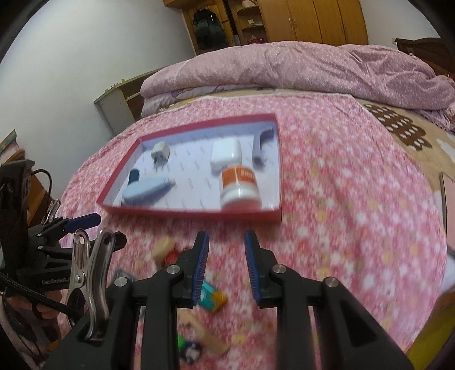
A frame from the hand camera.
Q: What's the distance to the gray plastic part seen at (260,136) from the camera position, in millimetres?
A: 246 mm
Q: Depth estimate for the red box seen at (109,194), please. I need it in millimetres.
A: 259 mm
